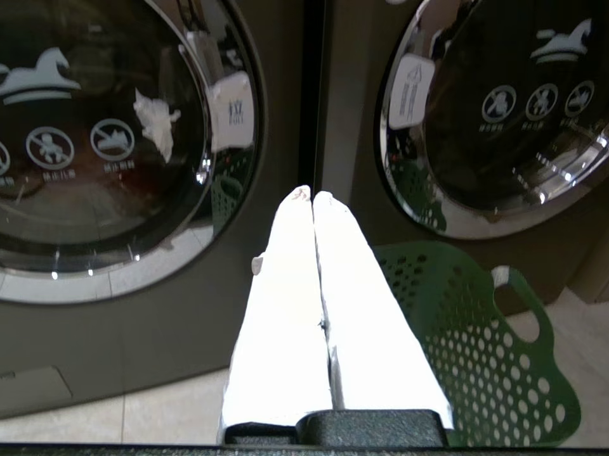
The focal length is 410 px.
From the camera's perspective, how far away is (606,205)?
2.913 ft

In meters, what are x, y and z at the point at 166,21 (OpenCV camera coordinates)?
(-0.154, -0.231, 0.453)

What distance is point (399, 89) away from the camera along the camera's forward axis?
0.579m

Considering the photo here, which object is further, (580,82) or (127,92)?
(580,82)

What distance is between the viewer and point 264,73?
1.767ft

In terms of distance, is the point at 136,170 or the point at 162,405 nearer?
the point at 136,170

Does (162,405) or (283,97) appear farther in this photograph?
(162,405)

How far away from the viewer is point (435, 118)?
627mm

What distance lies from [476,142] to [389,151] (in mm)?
152

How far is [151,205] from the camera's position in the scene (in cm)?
60.1

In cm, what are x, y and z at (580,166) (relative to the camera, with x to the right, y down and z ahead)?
(48.8, -11.0, 77.3)

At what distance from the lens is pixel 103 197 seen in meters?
0.564

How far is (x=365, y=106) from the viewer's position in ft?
1.942

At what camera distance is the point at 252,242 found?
0.698 metres

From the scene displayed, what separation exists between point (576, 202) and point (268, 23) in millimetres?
692

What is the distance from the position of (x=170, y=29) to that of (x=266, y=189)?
10.42 inches

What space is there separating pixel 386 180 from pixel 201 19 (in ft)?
1.177
